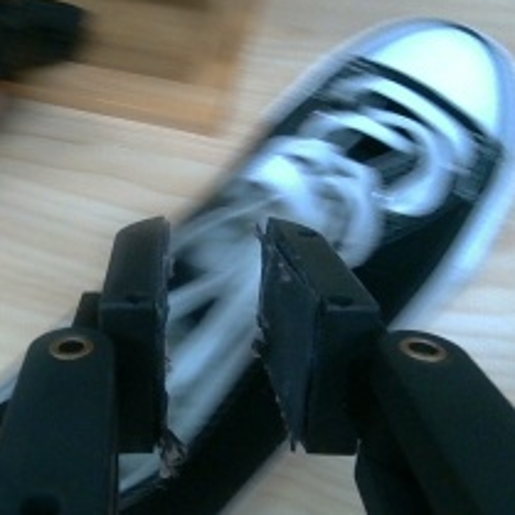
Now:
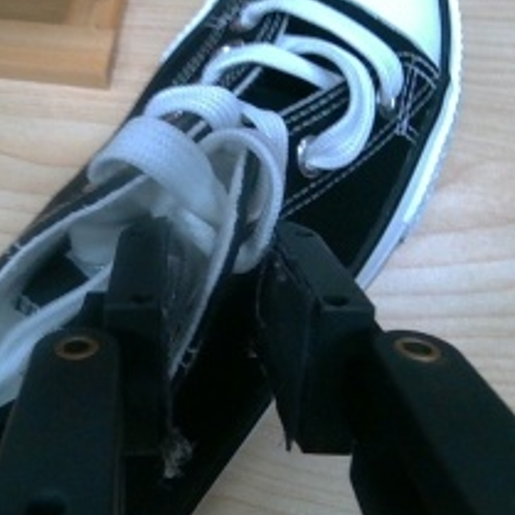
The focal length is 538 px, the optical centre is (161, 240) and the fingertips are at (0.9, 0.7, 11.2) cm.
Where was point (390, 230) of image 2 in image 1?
[450, 275]
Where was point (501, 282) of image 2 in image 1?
out of view
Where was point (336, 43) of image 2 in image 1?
[414, 119]
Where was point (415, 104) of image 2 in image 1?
[478, 175]
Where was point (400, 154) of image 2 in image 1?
[463, 213]
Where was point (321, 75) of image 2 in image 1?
[399, 143]
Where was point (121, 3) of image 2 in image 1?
[232, 69]
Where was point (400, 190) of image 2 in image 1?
[461, 243]
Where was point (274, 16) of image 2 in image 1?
[363, 92]
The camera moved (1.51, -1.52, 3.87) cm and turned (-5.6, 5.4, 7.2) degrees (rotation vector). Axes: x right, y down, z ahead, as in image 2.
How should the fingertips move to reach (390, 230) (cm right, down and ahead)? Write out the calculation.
In image 1: (450, 275)
Lens distortion: small
Corrected for the turn = (450, 275) rotated by (5.6, -5.4, -7.2) degrees = (387, 190)
Disparity in y = 190 - 230 = -40 px
Pixels from centre = 190 - 240 = -50 px
Depth = (focal length × move down - pixels from centre × move ahead) / disparity = (538 × (-1.52) - (-50) × 3.87) / (-40) = (-817.76 - (-193.5)) / (-40) = -624.26 / (-40) = 15.6 cm
Right of the camera = (x - centre x) × depth / focal length = (390 - 161) × 15.6 / 538 = 6.6 cm
Down from the camera = (y - centre y) × depth / focal length = (230 - 240) × 15.6 / 538 = -0.3 cm
Offset = (right, down, depth) - fingertips = (6.6, -0.3, 15.6) - (0.9, 0.7, 11.2) = (5.7, -1.0, 4.4) cm
Between the fingers? no
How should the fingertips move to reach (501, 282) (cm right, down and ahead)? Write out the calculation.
In image 1: out of view, so can't triangulate
Estimated depth ≈ 16.9 cm
Right of the camera = (x - centre x) × depth / focal length = (501 - 161) × 16.9 / 538 = 10.7 cm
Down from the camera = (y - centre y) × depth / focal length = (282 - 240) × 16.9 / 538 = 1.3 cm
Offset = (right, down, depth) - fingertips = (10.7, 1.3, 16.9) - (0.9, 0.7, 11.2) = (9.8, 0.6, 5.7) cm
Between the fingers? no
